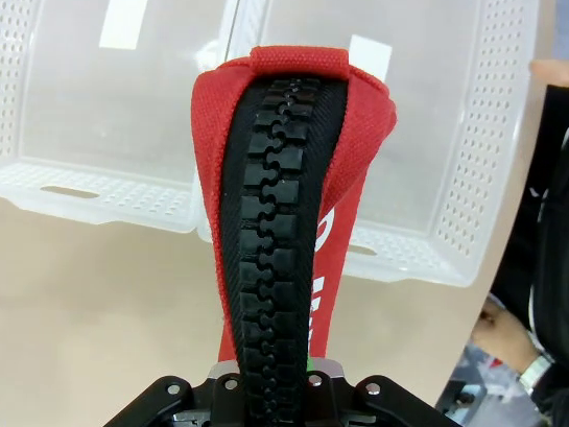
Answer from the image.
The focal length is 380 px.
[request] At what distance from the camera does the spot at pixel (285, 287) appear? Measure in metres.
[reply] 0.080
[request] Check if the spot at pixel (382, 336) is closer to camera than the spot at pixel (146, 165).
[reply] no
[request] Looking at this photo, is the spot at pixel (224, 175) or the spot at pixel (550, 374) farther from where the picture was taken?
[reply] spot at pixel (550, 374)
